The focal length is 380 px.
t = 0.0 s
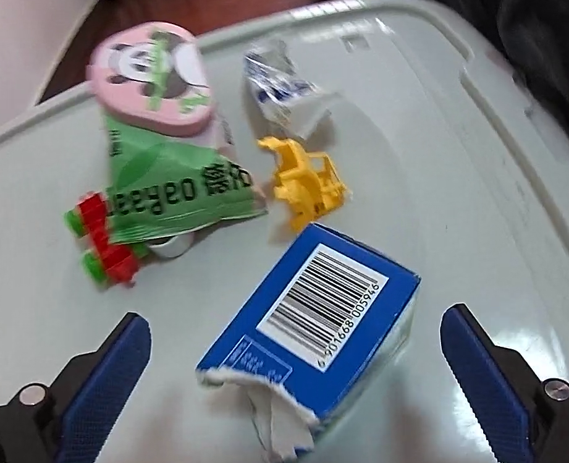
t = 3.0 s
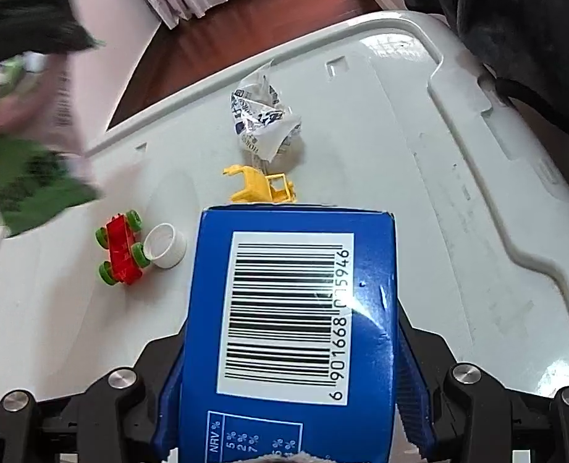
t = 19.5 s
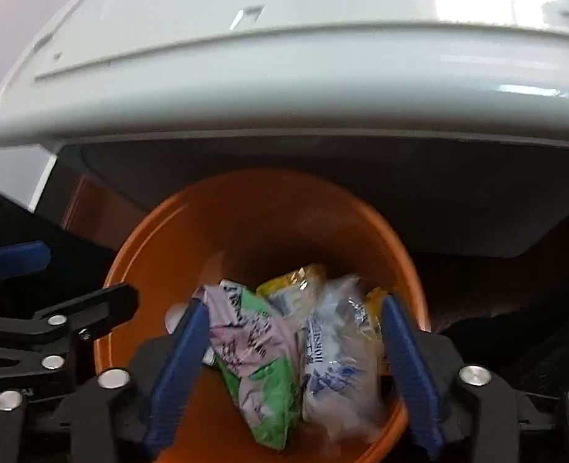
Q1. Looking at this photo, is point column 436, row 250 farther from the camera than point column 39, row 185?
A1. no

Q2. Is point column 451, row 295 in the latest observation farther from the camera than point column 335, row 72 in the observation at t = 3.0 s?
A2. yes

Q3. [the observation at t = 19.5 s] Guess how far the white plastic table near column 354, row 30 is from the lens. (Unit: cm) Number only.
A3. 20.3

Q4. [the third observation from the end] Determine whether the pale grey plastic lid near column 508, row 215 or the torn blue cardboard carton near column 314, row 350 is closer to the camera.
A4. torn blue cardboard carton

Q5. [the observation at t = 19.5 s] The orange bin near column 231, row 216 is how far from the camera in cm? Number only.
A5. 32.5

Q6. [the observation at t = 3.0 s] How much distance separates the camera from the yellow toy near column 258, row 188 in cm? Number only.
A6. 23.1

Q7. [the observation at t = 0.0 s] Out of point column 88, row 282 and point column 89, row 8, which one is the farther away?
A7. point column 89, row 8

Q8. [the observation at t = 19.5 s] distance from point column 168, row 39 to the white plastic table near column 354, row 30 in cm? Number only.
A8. 14.3

